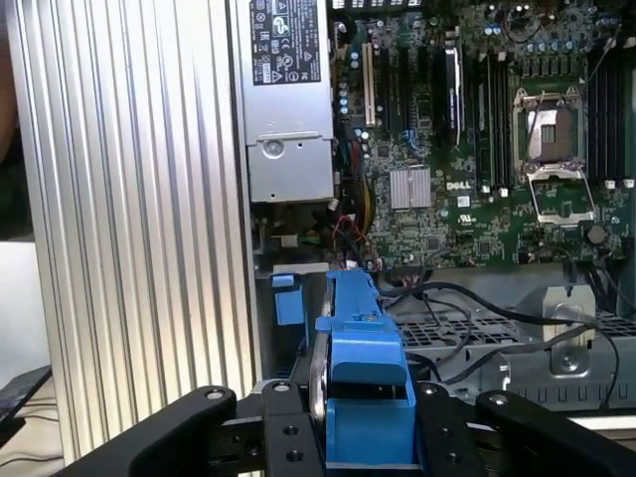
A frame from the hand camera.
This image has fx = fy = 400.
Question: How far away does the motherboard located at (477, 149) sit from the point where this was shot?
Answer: about 43.6 centimetres

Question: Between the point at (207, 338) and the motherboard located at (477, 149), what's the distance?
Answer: about 39.0 centimetres

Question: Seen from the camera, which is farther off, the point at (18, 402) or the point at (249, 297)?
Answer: the point at (18, 402)

